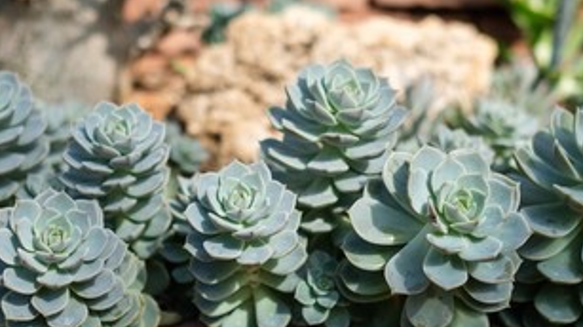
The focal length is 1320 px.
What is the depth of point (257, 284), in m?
1.207
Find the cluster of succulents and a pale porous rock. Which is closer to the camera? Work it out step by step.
Cluster of succulents: pixel (437, 251), depth ≈ 113.8 cm
Pale porous rock: pixel (318, 40), depth ≈ 167.6 cm
Compare the depths: 113.8 < 167.6
Answer: cluster of succulents
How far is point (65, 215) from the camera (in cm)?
114.6
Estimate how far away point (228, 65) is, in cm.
168.5
